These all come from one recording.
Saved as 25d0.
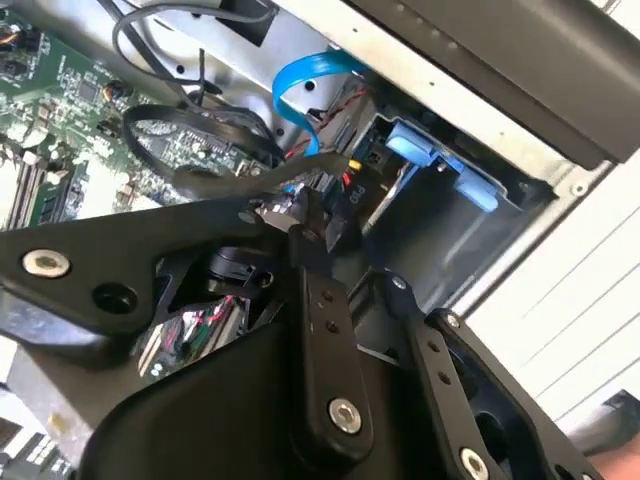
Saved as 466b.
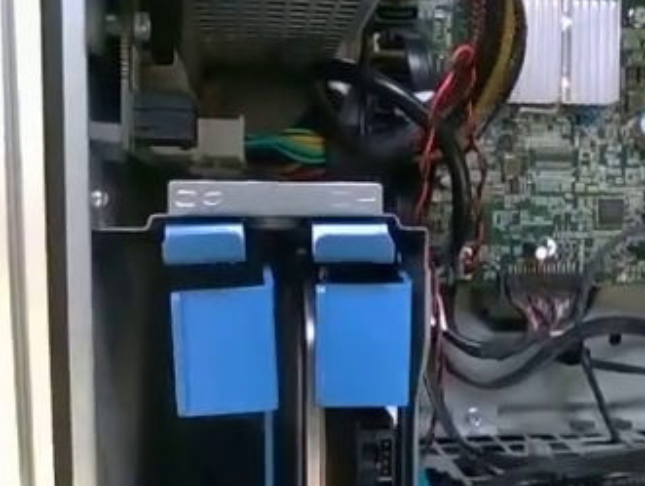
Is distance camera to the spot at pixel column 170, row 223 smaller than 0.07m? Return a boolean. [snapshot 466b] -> false
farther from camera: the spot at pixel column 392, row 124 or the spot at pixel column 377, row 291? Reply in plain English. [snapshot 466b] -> The spot at pixel column 392, row 124 is more distant.
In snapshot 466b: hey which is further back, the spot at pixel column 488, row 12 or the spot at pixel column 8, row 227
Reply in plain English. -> The farther one is the spot at pixel column 8, row 227.
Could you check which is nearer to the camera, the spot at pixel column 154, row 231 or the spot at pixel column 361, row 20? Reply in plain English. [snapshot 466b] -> The spot at pixel column 154, row 231 is nearer the lens.
